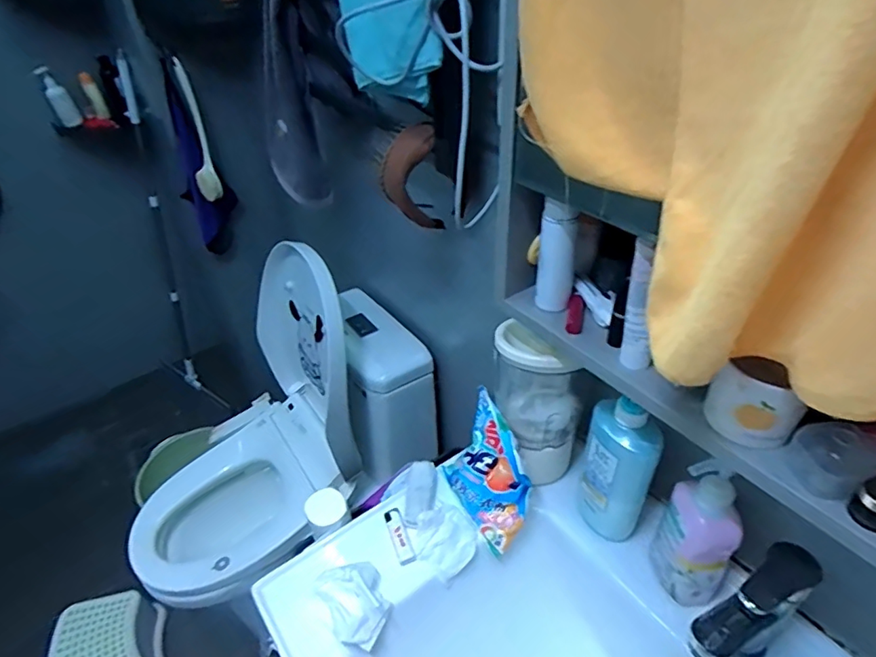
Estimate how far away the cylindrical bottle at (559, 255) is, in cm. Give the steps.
Edges: (560, 202), (551, 312)
True size ≈ 12.1 cm
Apparent size = √((560 - 551)² + (312 - 202)²) = 110 px
Focal length ≈ 530 px
Depth = focal length · true size / apparent size = 530 · 12.1 / 110 = 58.3 cm
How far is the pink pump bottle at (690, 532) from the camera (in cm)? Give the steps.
Edges: (724, 476), (671, 597)
True size ≈ 14.6 cm
Apparent size = √((724 - 671)² + (597 - 476)²) = 132 px
Depth = focal length · true size / apparent size = 530 · 14.6 / 132 = 58.6 cm
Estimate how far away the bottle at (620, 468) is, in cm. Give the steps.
Edges: (634, 402), (604, 538)
True size ≈ 17.3 cm
Apparent size = √((634 - 604)² + (538 - 402)²) = 139 px
Depth = focal length · true size / apparent size = 530 · 17.3 / 139 = 66.0 cm
